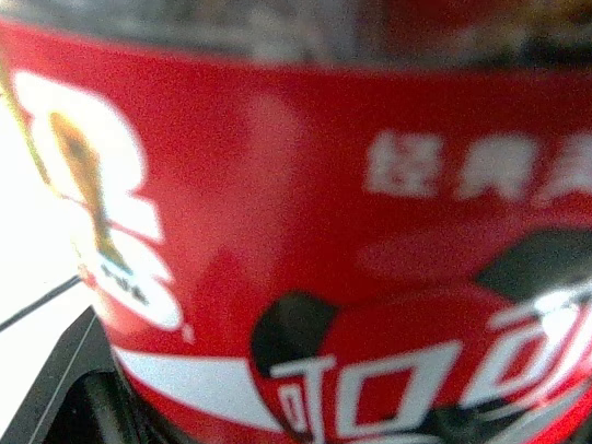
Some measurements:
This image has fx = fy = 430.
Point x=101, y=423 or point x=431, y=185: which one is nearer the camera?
point x=431, y=185
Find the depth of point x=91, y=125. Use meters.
0.043 metres
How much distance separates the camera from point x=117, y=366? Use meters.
0.063 metres
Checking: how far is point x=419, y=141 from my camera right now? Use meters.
0.039 metres
